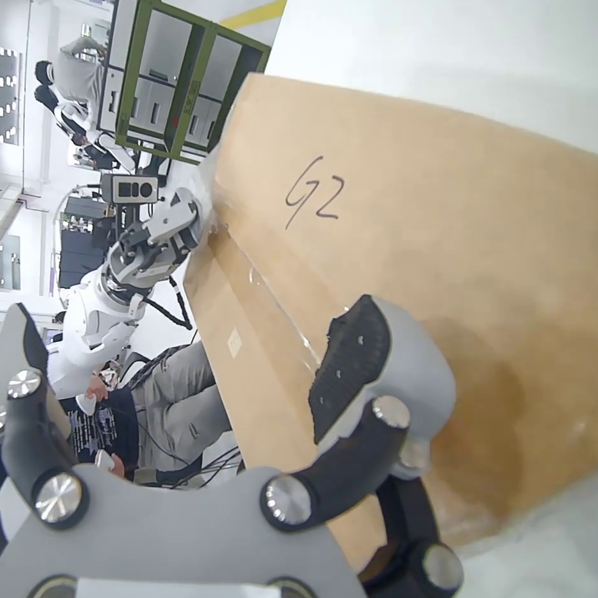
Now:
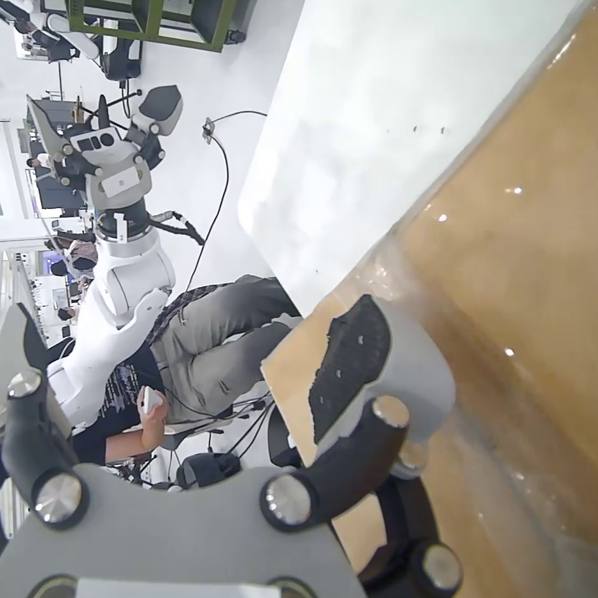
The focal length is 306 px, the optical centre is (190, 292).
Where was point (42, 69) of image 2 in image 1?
[86, 174]
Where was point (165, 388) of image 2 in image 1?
[140, 428]
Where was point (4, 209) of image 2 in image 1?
[23, 284]
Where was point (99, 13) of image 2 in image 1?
[138, 137]
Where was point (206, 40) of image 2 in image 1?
hidden
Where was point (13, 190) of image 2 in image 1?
[36, 269]
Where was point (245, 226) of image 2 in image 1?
hidden
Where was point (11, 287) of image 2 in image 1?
hidden
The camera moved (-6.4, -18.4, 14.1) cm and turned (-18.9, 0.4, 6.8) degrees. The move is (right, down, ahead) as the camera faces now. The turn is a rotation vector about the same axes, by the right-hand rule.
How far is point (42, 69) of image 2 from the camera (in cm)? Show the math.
In image 1: (86, 174)
Lens distortion: too large to triangulate
Depth by eye ≈ 506.5 cm
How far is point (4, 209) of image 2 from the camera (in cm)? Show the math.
In image 1: (23, 284)
Lens distortion: small
With the camera's turn undone = (23, 284) rotated by (18.9, -0.4, -6.8) degrees = (5, 200)
Parallax in y = 200 − 209 = -9 px, too small to triangulate
Depth by eye ≈ 572.8 cm
